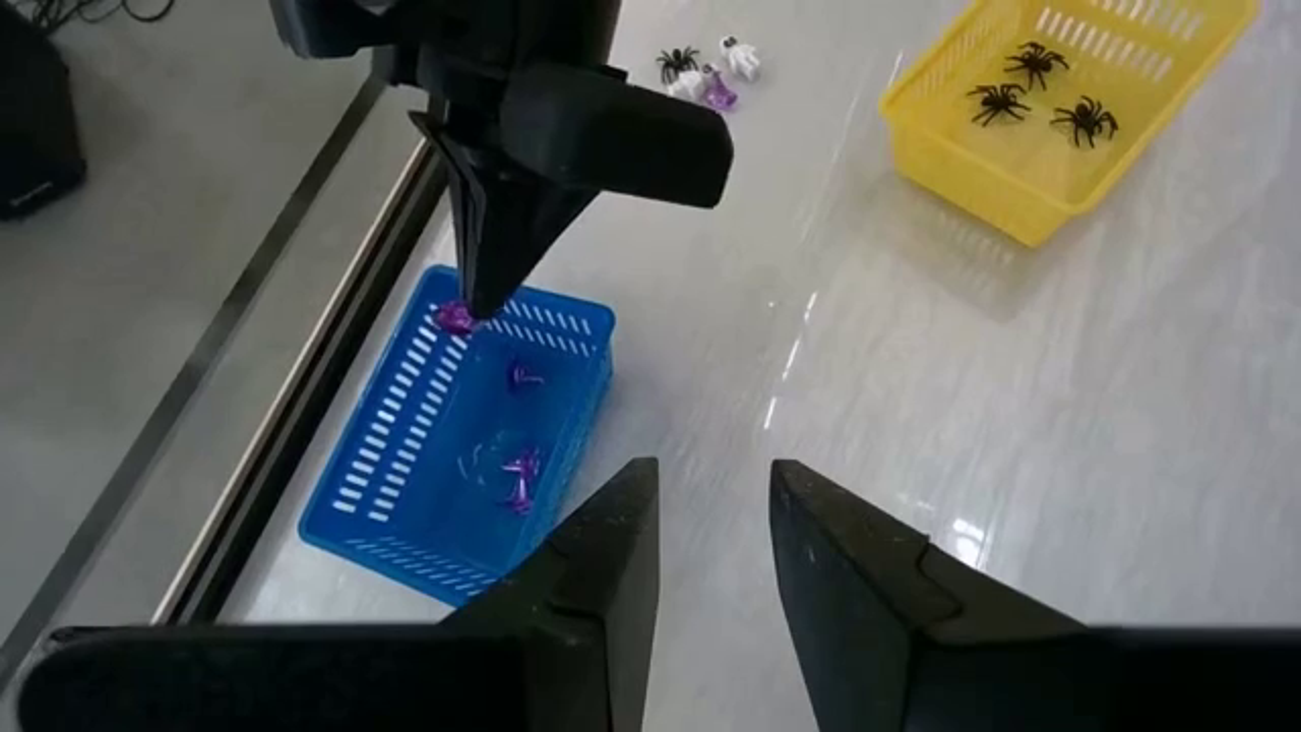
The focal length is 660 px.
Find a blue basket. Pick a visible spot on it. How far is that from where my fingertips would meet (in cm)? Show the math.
Where the fingertips would meet: pixel (717, 487), depth ≈ 11.0 cm
Blue basket: pixel (409, 511), depth ≈ 35.9 cm
Ahead = object depth - fingertip depth = 35.9 - 11.0 = 24.9 cm
Right of the fingertips ≈ -14.5 cm
Down from the fingertips ≈ 5.7 cm
Distance = √(ahead² + right² + down²) = √(24.9² + (-14.5)² + 5.7²) = 29.4 cm
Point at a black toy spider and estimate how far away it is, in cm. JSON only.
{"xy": [1037, 59], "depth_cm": 38.3}
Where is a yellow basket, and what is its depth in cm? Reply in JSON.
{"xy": [1141, 47], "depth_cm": 35.8}
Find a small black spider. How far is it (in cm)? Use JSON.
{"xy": [1001, 102], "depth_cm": 37.9}
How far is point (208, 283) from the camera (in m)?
1.61
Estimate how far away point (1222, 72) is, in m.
0.36
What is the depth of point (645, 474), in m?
0.10
